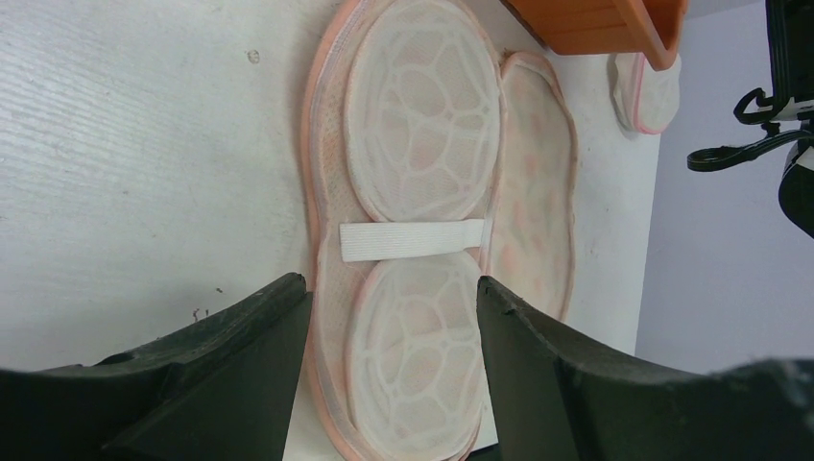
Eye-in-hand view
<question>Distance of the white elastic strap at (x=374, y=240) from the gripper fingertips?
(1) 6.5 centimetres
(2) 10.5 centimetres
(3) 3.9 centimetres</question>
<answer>2</answer>
